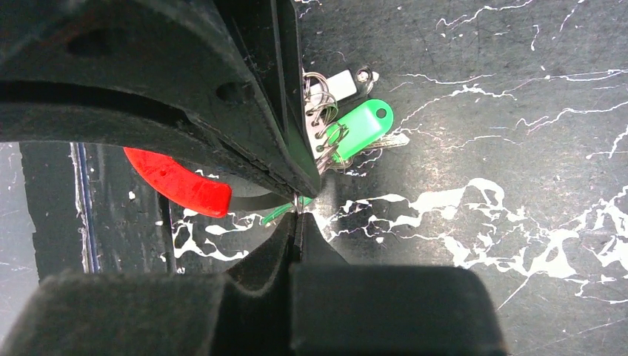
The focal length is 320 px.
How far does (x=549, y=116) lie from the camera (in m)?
0.172

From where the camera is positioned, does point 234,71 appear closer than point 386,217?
Yes

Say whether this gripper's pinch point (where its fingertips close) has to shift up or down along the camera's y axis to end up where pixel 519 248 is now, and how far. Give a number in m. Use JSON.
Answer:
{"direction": "down", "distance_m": 0.020}

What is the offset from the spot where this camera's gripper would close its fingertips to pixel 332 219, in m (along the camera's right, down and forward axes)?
(0.019, 0.006, 0.053)

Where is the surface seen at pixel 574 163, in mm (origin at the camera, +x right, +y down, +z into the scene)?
(140, -10, 171)

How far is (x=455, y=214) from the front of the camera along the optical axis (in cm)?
18.6

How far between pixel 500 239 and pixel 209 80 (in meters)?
0.182

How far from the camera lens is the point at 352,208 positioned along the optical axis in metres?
0.199

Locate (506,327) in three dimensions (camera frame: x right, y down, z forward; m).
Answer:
(0.112, 0.085, 0.186)

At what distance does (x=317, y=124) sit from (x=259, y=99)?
111mm

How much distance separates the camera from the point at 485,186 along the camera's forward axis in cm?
18.1

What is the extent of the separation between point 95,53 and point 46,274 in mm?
297

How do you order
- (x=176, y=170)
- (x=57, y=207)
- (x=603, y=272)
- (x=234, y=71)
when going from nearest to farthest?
(x=234, y=71) → (x=176, y=170) → (x=603, y=272) → (x=57, y=207)

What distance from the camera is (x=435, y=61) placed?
0.595 ft

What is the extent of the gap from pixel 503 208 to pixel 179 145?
0.173 meters

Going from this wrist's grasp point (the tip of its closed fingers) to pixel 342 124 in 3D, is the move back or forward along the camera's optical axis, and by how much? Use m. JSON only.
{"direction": "forward", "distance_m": 0.037}

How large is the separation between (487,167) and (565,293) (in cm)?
8.2

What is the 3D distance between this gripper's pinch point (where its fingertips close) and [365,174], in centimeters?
6.4

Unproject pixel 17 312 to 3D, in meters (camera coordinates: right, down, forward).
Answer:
(-0.248, 0.110, 0.266)

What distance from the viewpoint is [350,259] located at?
202mm

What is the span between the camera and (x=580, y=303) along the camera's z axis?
17.6cm

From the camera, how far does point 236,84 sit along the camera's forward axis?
7.0 cm

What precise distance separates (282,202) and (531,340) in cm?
16.5

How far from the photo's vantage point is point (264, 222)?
212 mm

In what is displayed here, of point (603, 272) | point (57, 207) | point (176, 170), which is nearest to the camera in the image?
point (176, 170)

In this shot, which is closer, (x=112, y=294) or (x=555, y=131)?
(x=112, y=294)

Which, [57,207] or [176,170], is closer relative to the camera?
[176,170]
